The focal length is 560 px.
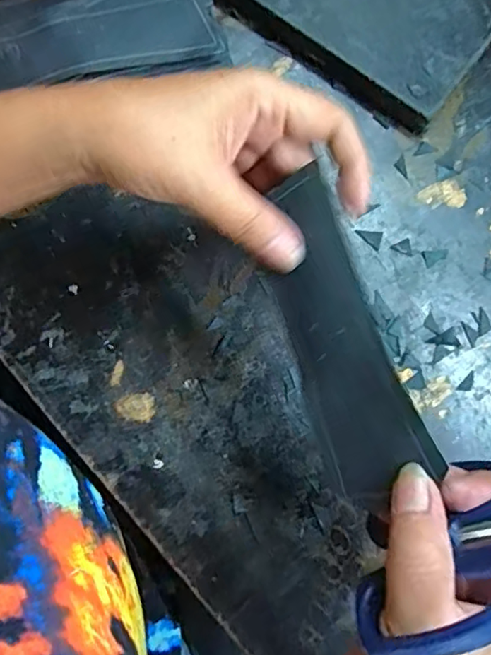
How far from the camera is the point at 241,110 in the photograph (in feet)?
0.780

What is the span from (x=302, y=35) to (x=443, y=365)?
0.229m

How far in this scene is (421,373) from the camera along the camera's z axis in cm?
34.9

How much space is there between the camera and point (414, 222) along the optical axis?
357 mm

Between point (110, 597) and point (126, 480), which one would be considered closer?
point (110, 597)

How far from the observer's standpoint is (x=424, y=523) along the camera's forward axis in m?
0.221

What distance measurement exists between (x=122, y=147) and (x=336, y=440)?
15.6 cm

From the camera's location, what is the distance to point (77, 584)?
27.6cm

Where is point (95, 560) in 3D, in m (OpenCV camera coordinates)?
(-0.078, 0.119, 0.301)

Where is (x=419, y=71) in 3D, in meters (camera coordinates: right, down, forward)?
(0.110, -0.162, 0.341)

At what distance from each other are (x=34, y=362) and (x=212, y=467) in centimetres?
12.5

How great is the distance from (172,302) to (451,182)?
19.7 centimetres

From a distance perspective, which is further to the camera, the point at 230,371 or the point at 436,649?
the point at 230,371

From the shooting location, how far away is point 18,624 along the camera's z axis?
0.754 ft

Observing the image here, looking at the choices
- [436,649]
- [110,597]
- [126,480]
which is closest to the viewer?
[436,649]

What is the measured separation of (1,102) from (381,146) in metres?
0.234

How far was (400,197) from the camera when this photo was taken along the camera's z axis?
1.176 ft

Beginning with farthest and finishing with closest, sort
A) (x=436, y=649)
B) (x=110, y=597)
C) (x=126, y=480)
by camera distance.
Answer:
(x=126, y=480) > (x=110, y=597) > (x=436, y=649)

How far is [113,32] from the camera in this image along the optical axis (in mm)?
331

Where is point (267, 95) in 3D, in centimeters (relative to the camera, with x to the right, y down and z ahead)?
(1.0, -10.3, 23.7)

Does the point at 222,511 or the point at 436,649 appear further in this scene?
the point at 222,511

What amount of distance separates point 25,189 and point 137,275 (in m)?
0.102

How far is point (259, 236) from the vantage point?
24.8cm
